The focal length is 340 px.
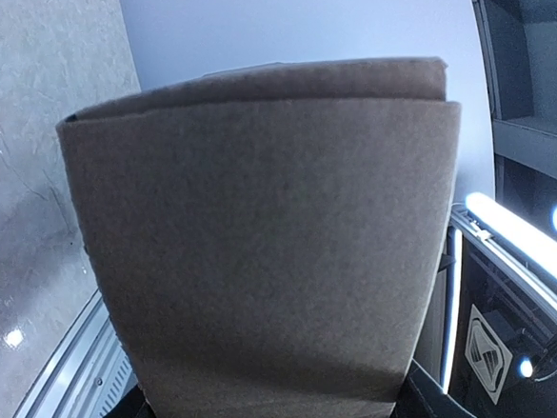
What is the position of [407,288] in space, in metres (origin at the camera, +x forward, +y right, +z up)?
(0.061, 0.025, -0.016)

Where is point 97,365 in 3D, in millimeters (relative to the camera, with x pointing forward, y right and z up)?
(356, -231, -201)

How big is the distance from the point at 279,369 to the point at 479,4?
11.743 ft

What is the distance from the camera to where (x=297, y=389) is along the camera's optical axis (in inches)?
2.68

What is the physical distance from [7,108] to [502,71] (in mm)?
3556

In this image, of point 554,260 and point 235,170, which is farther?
point 554,260

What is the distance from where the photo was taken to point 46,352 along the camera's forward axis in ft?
0.913

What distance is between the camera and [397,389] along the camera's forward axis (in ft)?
0.237

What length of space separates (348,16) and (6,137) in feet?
2.549

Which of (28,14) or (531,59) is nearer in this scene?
(28,14)

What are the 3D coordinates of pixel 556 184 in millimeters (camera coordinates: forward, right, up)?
(2476, 2694, 223)

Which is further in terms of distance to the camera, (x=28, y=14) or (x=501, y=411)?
(x=501, y=411)

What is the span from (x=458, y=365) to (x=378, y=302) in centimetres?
499.7

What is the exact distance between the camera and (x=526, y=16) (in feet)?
7.558

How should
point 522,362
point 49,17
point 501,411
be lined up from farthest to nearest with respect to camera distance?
point 501,411, point 522,362, point 49,17

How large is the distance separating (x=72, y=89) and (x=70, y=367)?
397mm

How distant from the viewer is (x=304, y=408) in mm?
71

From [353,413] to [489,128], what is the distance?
105.3 centimetres

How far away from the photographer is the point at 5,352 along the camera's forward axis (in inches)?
8.77

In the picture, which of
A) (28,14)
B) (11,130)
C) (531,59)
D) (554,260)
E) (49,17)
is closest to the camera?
(11,130)

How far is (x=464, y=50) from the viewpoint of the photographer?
2.559 ft

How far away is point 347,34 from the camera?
29.89 inches

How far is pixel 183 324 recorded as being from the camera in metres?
0.059
